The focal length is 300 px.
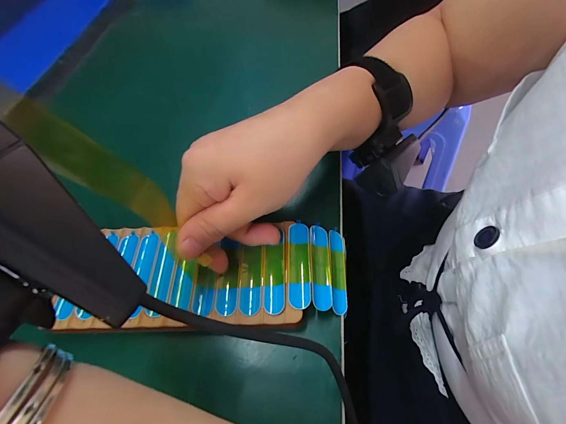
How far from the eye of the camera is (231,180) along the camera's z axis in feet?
0.551

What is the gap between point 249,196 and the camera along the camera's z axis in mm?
169

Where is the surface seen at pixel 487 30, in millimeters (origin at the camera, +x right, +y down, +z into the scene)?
(142, -127, 207)

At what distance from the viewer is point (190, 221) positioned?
178 millimetres

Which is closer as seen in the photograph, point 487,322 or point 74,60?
point 487,322

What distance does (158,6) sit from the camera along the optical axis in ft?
1.943

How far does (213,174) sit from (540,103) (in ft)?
0.606

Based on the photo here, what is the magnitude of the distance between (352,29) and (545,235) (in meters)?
0.711

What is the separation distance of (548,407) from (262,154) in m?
0.175

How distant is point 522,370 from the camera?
14.0 cm

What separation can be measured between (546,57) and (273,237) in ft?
0.706

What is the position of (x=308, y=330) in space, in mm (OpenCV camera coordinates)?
(17, 79, 198)

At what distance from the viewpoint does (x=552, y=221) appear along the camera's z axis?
0.472 feet

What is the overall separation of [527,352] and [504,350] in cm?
1.1

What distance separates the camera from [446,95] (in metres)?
0.265

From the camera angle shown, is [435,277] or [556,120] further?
[435,277]

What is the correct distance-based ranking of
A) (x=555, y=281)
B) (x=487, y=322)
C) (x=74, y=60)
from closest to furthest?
(x=555, y=281), (x=487, y=322), (x=74, y=60)

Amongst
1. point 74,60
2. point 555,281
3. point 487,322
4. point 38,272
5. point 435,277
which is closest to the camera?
point 38,272

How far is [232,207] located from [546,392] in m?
0.172

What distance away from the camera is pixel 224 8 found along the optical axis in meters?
0.608

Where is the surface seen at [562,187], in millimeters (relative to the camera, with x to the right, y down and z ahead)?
(133, -12, 141)

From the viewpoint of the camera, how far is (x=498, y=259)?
16.7 centimetres

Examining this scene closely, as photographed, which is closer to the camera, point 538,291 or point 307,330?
point 538,291
